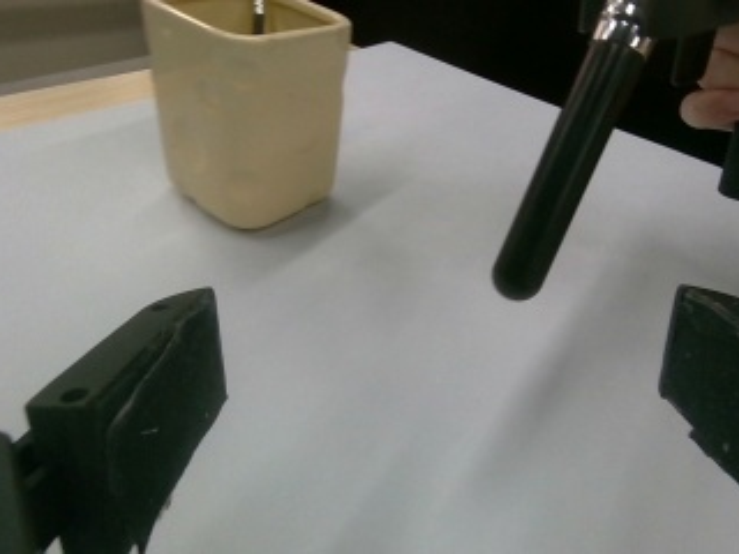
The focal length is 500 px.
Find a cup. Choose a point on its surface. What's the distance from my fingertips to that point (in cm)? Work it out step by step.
Where the fingertips would meet: at (433, 310), depth ≈ 11.4 cm
Cup: at (248, 86), depth ≈ 22.7 cm
Forward = object depth - fingertip depth = 22.7 - 11.4 = 11.3 cm
Right of the fingertips ≈ -7.5 cm
Down from the fingertips ≈ -9.4 cm
Distance = √(forward² + right² + down²) = √(11.3² + (-7.5)² + (-9.4)²) = 16.5 cm
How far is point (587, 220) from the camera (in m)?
0.365
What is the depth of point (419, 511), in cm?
18.3
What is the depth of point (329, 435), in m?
0.201
